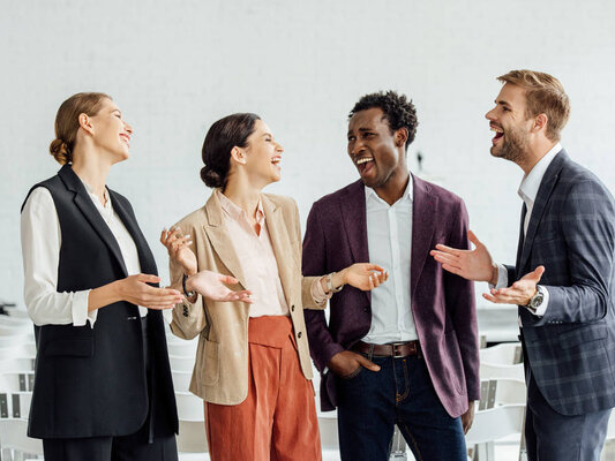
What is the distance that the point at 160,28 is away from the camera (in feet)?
27.6

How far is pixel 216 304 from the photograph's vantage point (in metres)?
2.08

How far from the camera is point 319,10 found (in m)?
8.57

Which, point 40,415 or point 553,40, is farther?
point 553,40

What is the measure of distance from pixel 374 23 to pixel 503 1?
1.54 m

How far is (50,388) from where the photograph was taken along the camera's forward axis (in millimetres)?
1908

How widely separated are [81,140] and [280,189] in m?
6.47

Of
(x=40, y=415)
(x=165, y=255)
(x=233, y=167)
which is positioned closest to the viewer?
(x=40, y=415)

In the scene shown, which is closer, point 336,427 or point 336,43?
point 336,427

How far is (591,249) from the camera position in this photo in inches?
78.3

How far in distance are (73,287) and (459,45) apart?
7.55 metres

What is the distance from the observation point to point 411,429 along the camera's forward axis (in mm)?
2267

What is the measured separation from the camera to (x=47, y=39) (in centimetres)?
833

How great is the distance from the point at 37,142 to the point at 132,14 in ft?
5.84

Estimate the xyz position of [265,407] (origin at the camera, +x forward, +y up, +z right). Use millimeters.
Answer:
(2079, -489, -115)

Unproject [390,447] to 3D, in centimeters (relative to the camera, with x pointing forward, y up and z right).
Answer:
(232, -67, 26)

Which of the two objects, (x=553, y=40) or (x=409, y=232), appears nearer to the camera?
(x=409, y=232)

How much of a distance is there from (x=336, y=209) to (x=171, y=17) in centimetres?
665

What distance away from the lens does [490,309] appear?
8297 millimetres

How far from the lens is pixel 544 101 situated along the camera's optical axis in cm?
218

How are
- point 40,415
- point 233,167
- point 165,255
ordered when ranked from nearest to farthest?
point 40,415 → point 233,167 → point 165,255

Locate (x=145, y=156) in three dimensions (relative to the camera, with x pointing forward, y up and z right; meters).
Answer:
(8.37, 0.83, -1.80)

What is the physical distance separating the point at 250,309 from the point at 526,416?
2.84 ft
